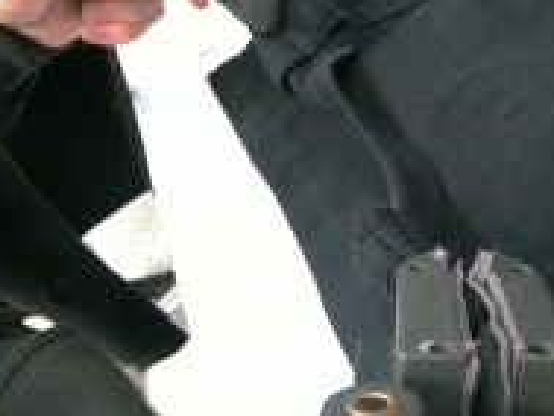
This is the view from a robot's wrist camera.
Prompt: By what amount is pixel (391,159) deeper than pixel (367,402)?
Response: Estimated 15.1cm.

Prompt: By what amount is pixel (335,115) deeper than pixel (347,285)?
Response: Estimated 5.3cm.

Prompt: By what amount is pixel (323,265) deeper than pixel (467,373)?
Response: Estimated 15.4cm.

Prompt: depth from camera for pixel (417,347)
Response: That's 7.6cm.

